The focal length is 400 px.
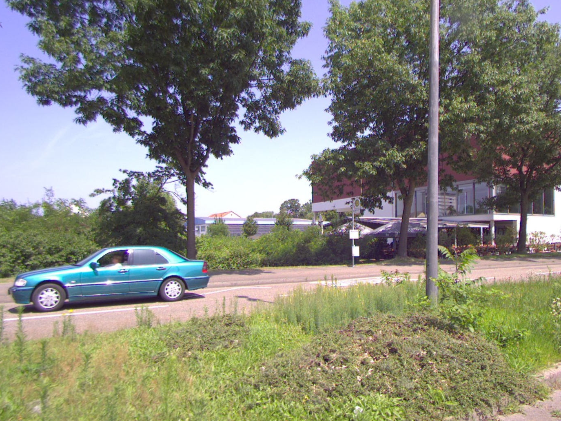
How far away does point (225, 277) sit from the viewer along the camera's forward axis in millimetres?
11159

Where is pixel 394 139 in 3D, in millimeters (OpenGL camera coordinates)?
(6307, 3745, -21948)

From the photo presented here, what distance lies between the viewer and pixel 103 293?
31.8 ft

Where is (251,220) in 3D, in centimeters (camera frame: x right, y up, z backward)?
(-391, -142, -5665)

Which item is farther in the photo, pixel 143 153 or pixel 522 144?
pixel 522 144

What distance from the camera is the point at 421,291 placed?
5534 millimetres

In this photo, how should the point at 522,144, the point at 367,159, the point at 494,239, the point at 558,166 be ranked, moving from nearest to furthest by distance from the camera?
the point at 367,159 < the point at 558,166 < the point at 522,144 < the point at 494,239

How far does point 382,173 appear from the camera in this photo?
2151 cm

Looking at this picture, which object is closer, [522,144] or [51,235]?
[51,235]

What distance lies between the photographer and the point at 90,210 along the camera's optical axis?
80.4 feet

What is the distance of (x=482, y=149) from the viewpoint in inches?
978

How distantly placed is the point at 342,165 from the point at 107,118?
10651 millimetres

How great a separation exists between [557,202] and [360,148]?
1332 inches

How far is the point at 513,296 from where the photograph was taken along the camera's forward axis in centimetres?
577

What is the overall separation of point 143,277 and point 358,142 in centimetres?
1297

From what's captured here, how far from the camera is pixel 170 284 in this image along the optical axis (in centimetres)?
1050

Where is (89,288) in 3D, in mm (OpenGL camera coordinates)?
(-4418, -1754, -9638)

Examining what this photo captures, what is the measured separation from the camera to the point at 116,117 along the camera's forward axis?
14.9m

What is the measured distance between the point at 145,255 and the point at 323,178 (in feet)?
40.5

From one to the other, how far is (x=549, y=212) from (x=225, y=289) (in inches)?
1719

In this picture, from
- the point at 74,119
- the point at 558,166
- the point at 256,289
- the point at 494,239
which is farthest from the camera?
the point at 494,239

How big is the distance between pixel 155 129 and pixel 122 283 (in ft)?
24.0
